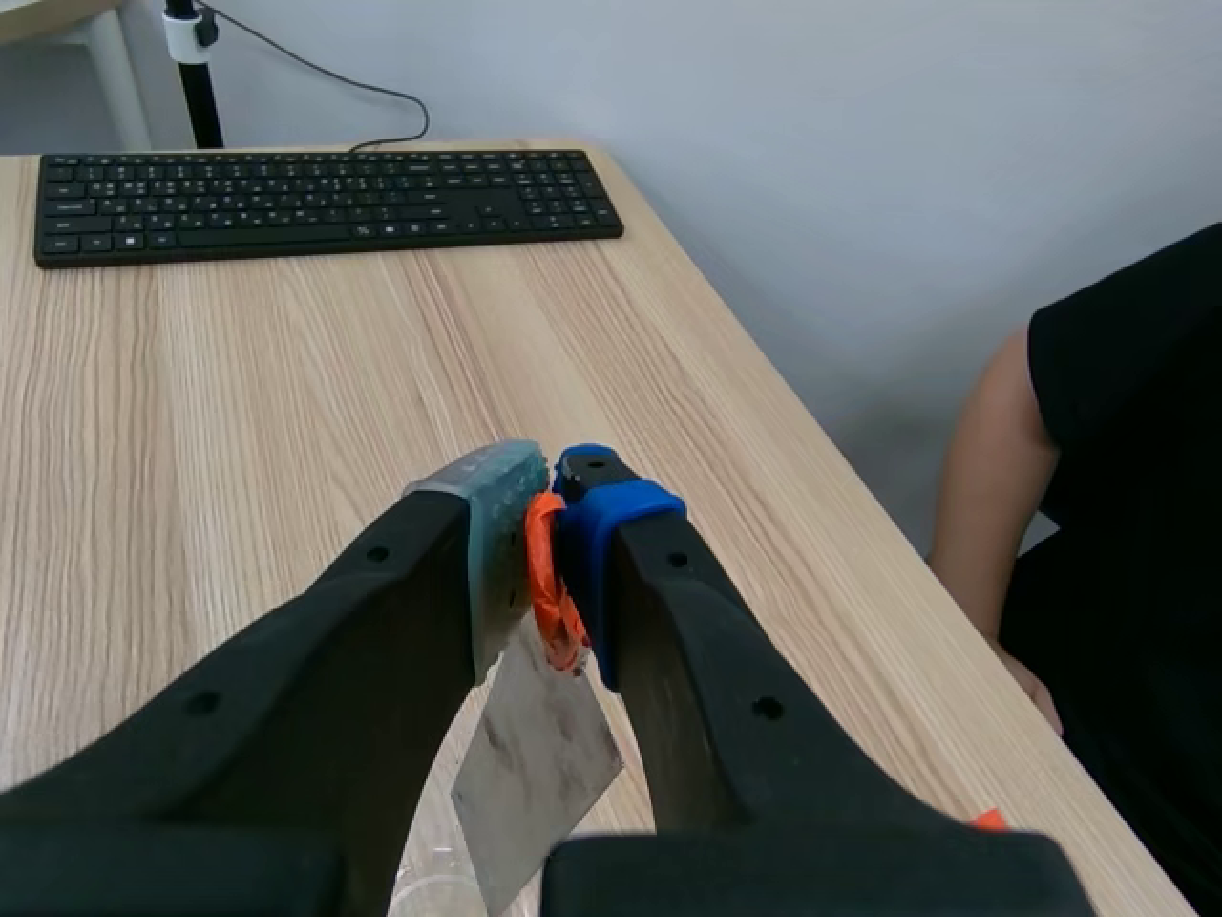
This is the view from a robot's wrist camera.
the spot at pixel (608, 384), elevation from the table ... 0 mm
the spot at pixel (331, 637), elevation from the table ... 279 mm
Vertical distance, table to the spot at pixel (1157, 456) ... 32 mm
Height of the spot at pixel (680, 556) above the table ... 273 mm
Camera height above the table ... 349 mm
